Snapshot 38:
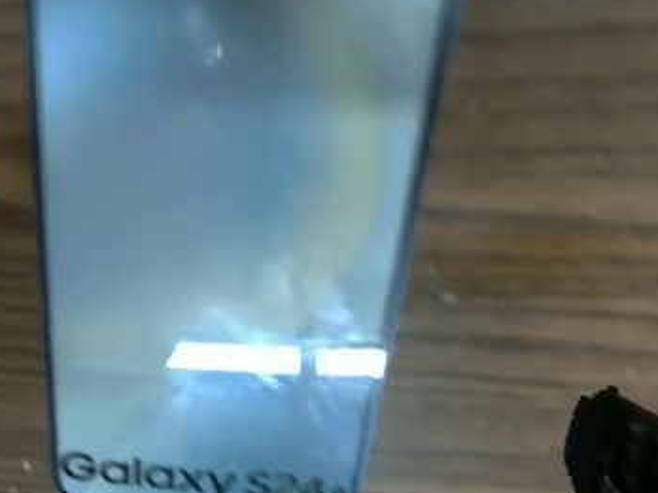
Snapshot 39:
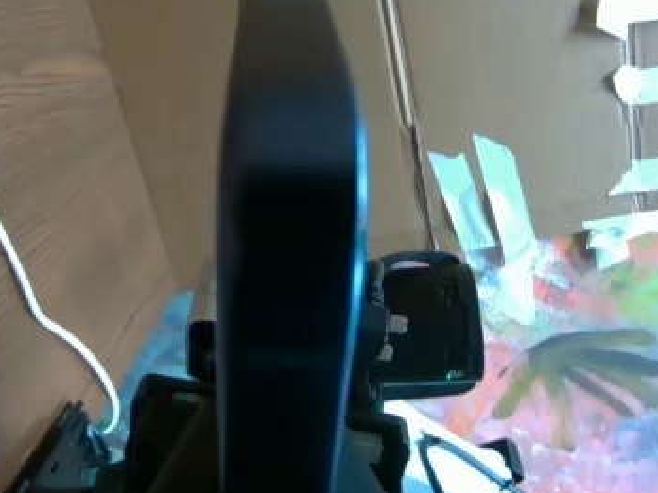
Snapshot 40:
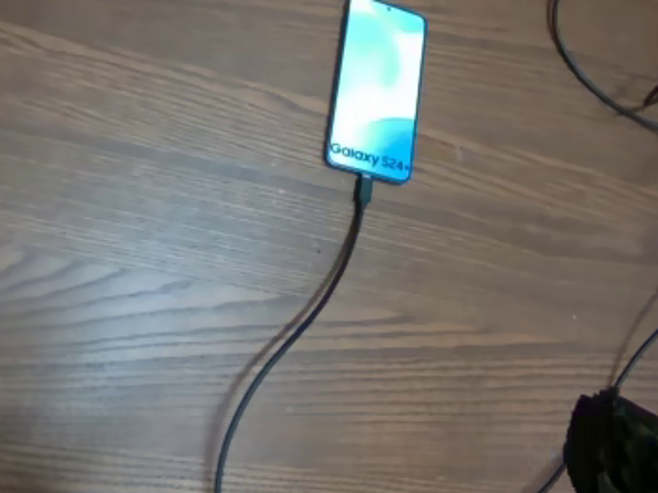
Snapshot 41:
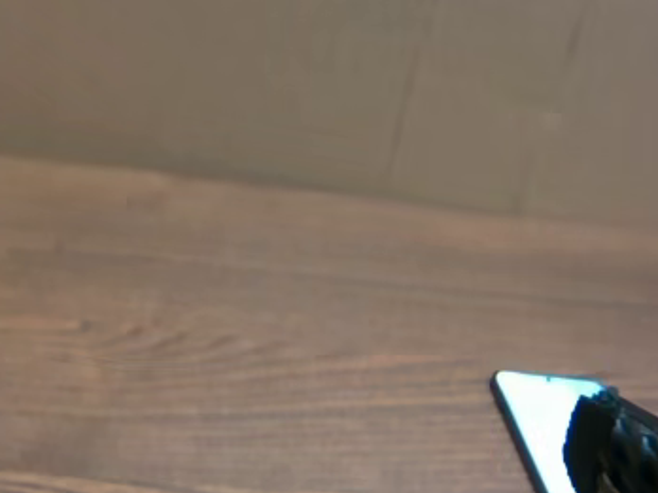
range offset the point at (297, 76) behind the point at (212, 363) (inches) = 8.1
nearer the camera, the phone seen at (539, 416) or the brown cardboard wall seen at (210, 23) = phone
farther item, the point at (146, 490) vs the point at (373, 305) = point at (373, 305)
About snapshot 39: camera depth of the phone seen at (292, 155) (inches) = 1.9
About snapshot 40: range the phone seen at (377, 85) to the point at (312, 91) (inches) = 2.2
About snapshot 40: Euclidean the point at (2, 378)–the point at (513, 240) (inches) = 16.5
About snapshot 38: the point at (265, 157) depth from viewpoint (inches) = 4.5
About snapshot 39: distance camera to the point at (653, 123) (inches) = 37.1
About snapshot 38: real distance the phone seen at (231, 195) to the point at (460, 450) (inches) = 3.6
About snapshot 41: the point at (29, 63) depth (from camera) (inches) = 22.0
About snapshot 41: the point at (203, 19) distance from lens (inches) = 21.8
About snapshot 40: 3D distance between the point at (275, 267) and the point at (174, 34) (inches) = 7.7
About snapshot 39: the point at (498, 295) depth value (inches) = 41.9
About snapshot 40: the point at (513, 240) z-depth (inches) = 21.9
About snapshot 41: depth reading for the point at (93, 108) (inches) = 23.1
